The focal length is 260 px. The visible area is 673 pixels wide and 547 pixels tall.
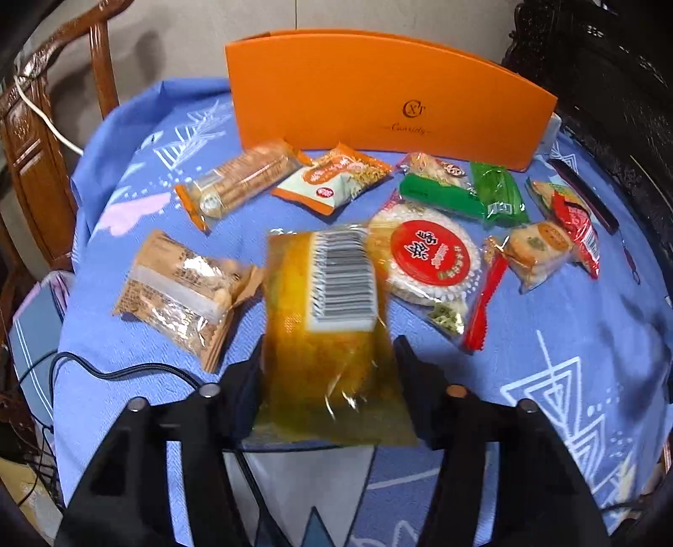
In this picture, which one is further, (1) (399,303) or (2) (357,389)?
(1) (399,303)

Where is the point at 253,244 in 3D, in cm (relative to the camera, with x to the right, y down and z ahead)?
(-5.2, -2.2, 16.3)

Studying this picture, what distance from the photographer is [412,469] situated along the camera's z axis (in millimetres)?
93

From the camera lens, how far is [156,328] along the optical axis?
0.360 feet

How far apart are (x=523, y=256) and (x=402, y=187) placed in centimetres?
9.9

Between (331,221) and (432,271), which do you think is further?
(331,221)

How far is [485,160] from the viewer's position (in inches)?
9.16

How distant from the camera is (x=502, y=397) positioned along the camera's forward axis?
0.110 m

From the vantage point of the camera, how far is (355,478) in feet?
0.301

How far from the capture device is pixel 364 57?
0.148 m

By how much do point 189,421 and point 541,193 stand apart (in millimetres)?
324

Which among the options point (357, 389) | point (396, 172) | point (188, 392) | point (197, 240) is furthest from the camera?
point (396, 172)

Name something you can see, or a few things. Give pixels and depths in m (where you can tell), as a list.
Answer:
- cracker sleeve [239,177]: 0.173 m
- yellow snack packet [332,303]: 0.096 m
- blue tablecloth [567,336]
- orange box [378,97]: 0.181 m
- round red-labelled rice cracker [428,256]: 0.138 m
- wooden chair [42,126]

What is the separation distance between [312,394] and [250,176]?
157mm

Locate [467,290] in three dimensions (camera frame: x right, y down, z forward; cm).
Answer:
(7.4, 0.7, 13.0)

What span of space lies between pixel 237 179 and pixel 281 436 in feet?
0.547

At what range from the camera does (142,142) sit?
27.7cm

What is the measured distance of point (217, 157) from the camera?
22.7 centimetres
